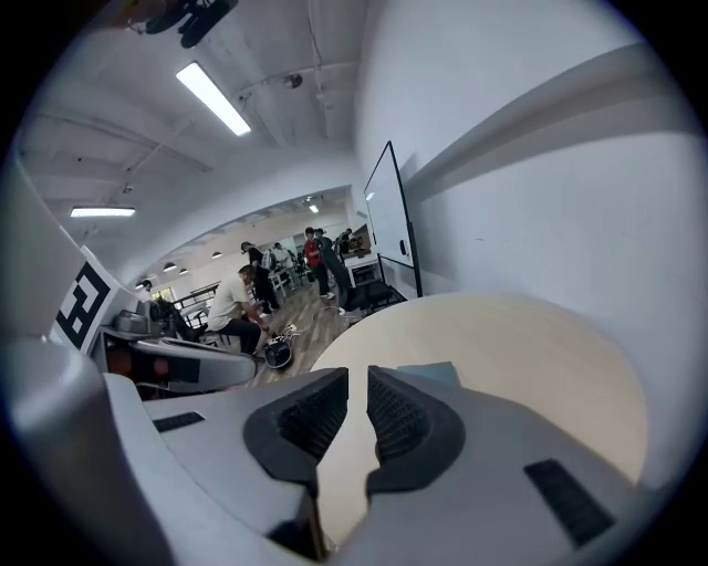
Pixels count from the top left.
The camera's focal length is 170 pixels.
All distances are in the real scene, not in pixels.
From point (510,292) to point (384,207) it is 1.29 m.
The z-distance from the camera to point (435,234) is 1.39 m.
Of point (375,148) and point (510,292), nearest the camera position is point (510,292).
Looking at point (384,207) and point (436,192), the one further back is point (384,207).
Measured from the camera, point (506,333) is 0.44 m away.
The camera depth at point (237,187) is 2.68 m.
